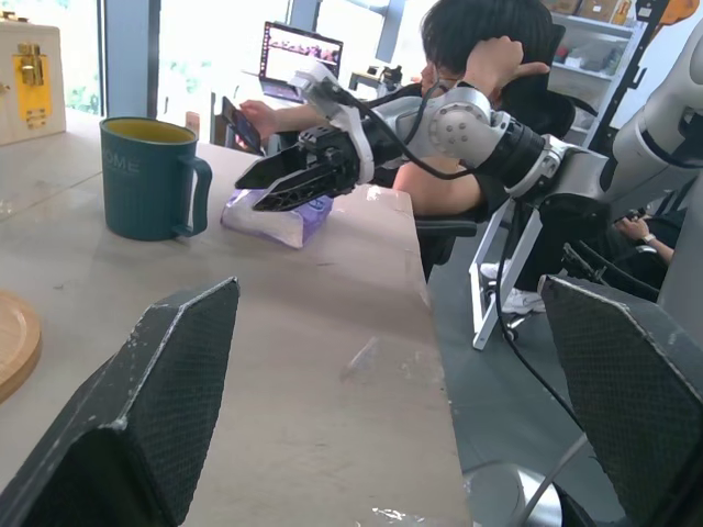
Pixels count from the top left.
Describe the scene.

A table in a bright indoor workspace holds several items, with a robot arm reaching over it from the right. Behind the arm, a seated person holds a phone, and an open laptop is visible near the windows. Two dark gripper fingers frame the bottom of the view.

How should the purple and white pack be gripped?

Grip it gently around its sides so the soft packaging isn't crushed or torn.

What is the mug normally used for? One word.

Drinking

How far does the purple soft pack at pixel (276, 214) lie from the point of view of this shot (m)?

Approximately 0.414 metres

